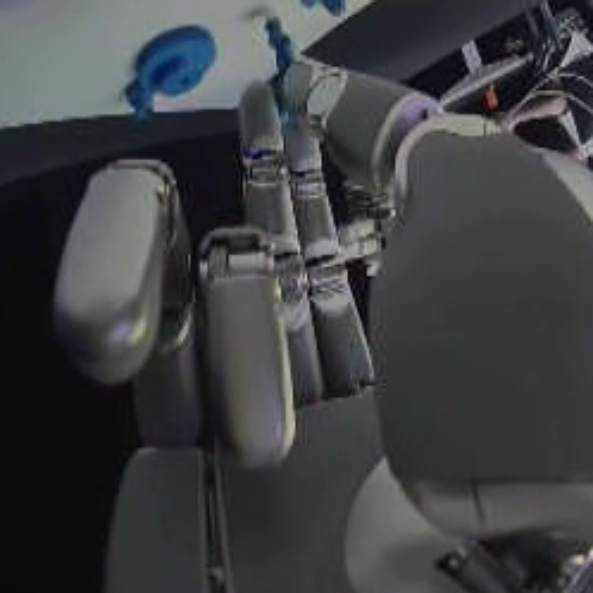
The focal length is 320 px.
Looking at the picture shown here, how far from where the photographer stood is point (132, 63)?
0.196m

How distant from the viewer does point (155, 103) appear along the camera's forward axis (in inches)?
10.61

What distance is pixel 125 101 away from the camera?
0.780 ft

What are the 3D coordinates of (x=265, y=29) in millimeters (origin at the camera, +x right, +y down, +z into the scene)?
(-35, -179, 238)

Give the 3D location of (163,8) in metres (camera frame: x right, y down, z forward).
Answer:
(-0.092, -0.133, 0.160)

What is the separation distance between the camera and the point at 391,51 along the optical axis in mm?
429

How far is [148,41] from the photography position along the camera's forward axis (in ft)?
0.602

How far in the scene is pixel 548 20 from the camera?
76.9cm

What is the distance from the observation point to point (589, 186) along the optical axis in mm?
300

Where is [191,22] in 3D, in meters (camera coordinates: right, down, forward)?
(-0.082, -0.145, 0.187)

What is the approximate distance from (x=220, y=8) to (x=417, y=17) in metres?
0.294

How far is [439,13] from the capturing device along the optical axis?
337mm

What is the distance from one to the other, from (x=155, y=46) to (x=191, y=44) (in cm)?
2.6

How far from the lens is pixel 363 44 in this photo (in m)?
0.360
